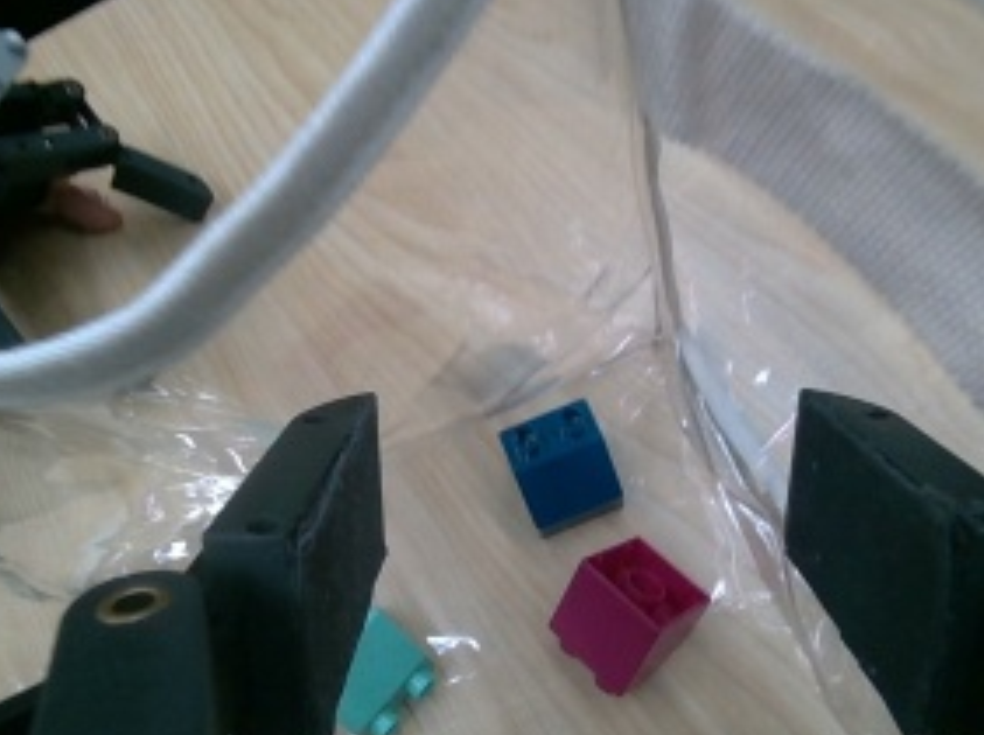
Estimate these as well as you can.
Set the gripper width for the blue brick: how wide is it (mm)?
30 millimetres
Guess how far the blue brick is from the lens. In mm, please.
244 millimetres
